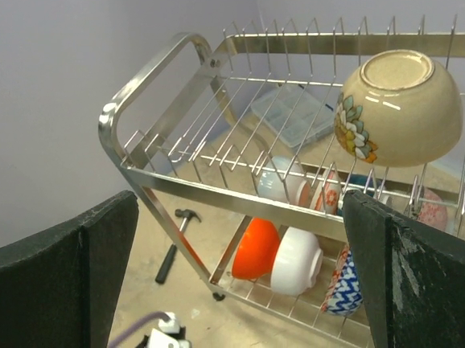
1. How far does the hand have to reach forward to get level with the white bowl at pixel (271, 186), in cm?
Roughly 25.1 centimeters.
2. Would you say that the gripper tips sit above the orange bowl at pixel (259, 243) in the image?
Yes.
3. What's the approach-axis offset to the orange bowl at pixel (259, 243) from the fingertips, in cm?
Close to 15.5 centimeters.
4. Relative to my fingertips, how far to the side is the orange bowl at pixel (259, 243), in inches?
It's 1.0 inches right.
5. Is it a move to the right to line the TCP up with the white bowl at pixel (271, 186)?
yes
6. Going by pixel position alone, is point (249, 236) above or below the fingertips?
Point (249, 236) appears below the fingertips in the photo.
